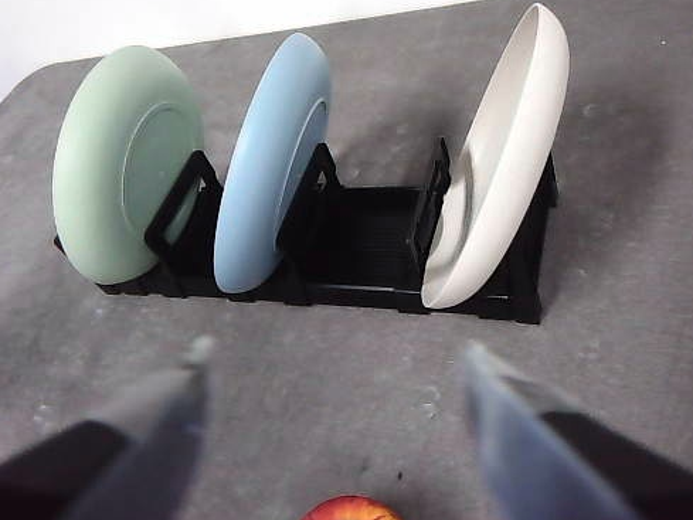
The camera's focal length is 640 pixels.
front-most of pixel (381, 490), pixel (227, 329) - Pixel (381, 490)
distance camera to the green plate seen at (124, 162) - 48.4 cm
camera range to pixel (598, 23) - 61.0 cm
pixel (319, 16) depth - 79.2 cm
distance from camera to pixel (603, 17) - 61.2 cm
